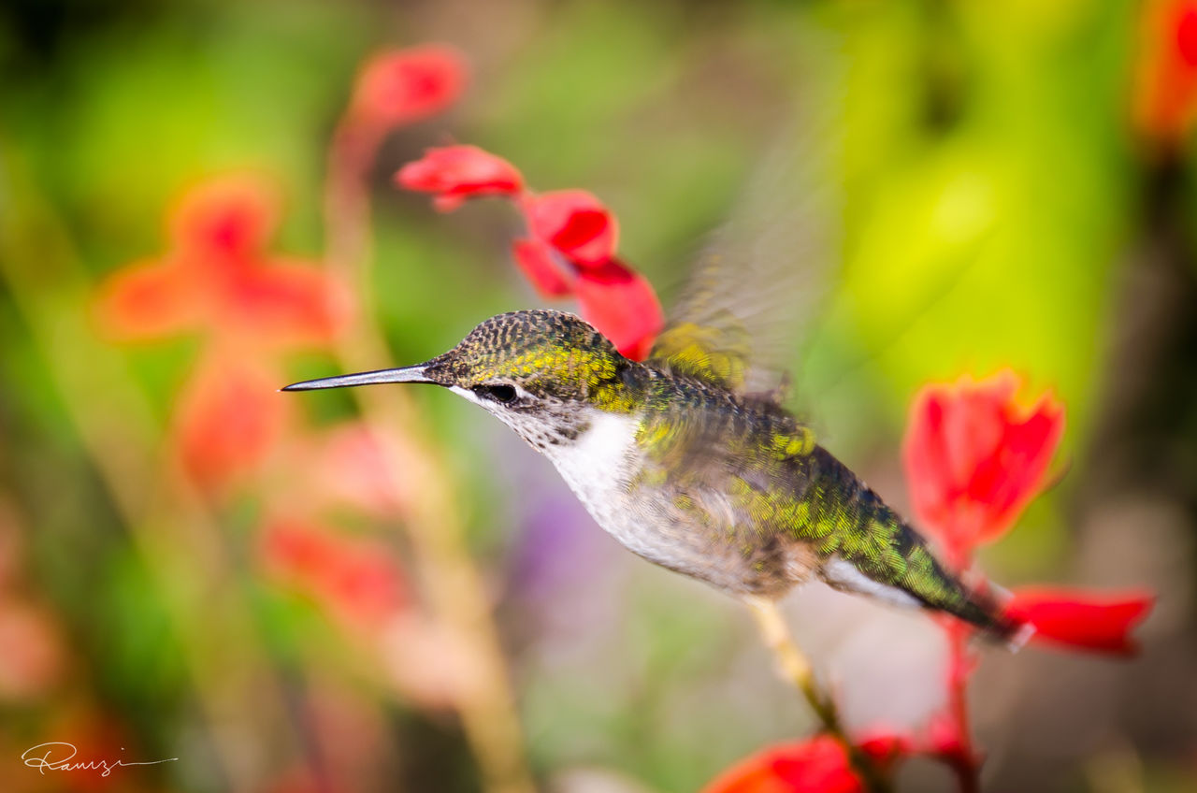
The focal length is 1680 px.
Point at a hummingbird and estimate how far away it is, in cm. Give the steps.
Pixel: (689, 457)
Endpoints: (289, 386), (1013, 626)
Size in pixels = √((1013 − 289)² + (626 − 386)²) = 763 px
True size ≈ 8.5 cm
Distance = focal length × true size ÷ size in pixels = 1680 × 8.5 ÷ 763 = 18.7 cm
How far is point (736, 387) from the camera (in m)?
0.199
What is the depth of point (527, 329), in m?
0.175
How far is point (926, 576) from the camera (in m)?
0.198
